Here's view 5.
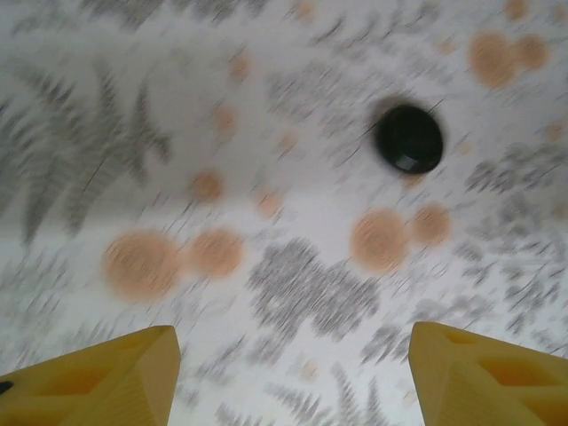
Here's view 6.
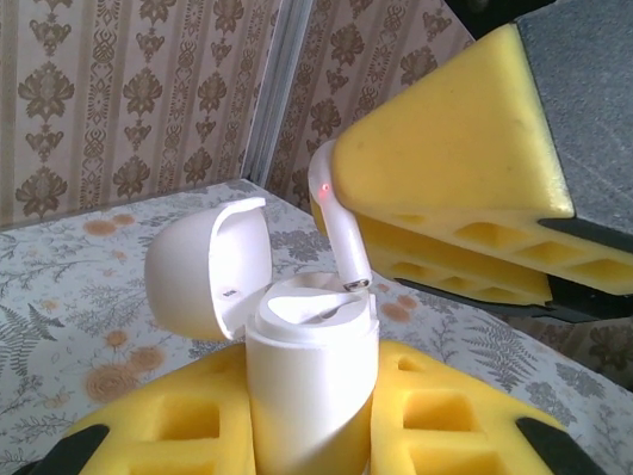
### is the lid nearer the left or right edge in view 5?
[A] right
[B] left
[A]

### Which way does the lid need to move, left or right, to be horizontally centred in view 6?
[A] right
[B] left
[A]

